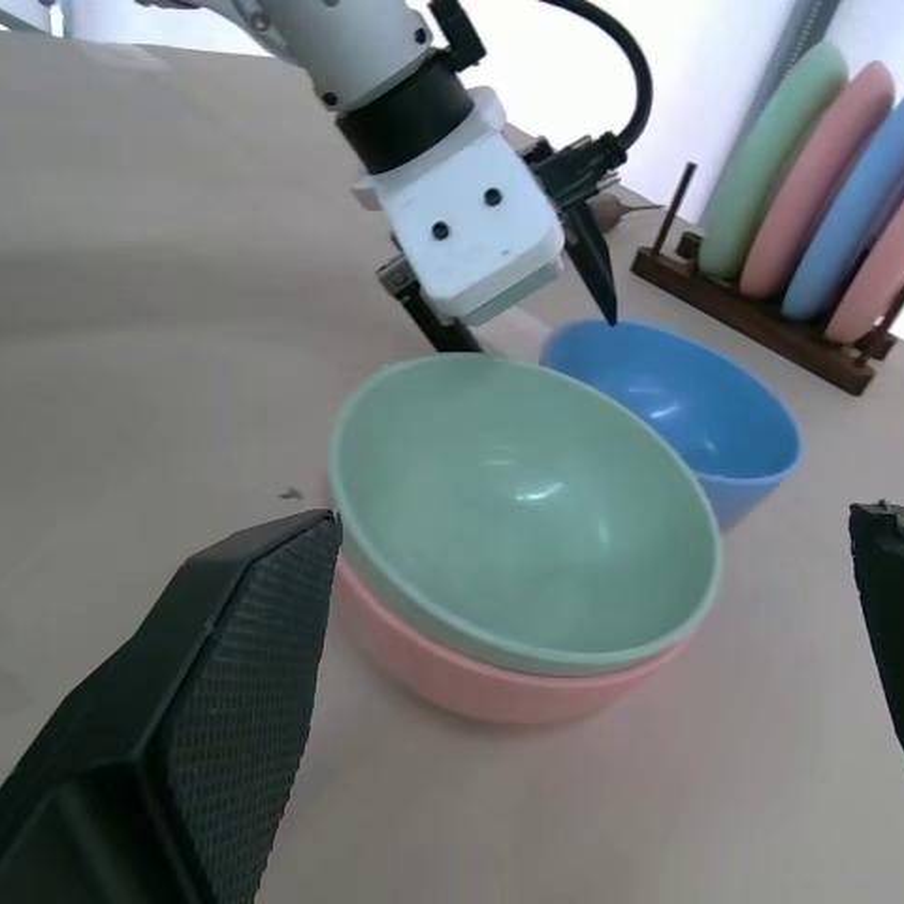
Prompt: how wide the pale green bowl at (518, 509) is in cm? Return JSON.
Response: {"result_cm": 12.5}

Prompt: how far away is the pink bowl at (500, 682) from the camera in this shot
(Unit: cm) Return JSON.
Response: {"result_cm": 20.6}

